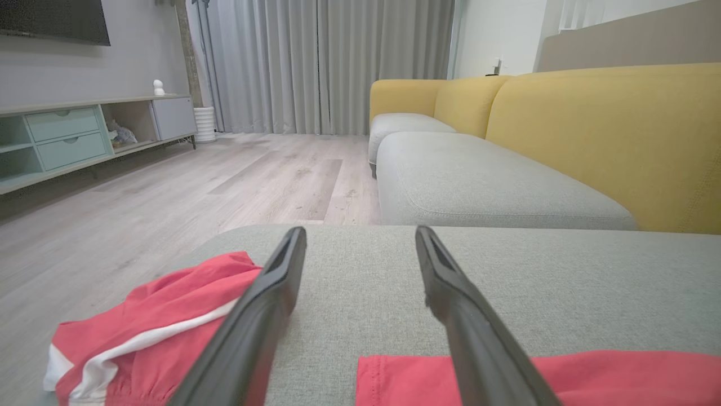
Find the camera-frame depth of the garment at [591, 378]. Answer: 185 millimeters
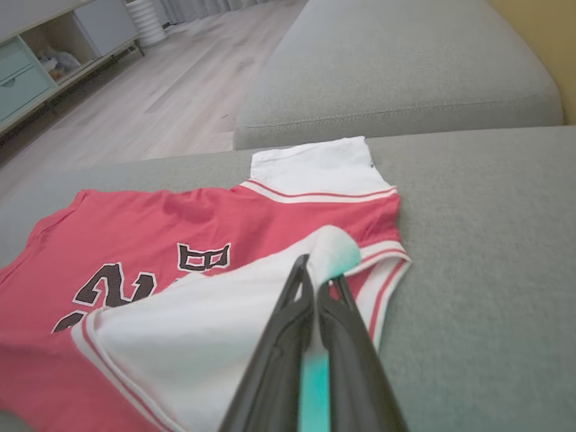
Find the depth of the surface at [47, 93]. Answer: 1963 millimeters
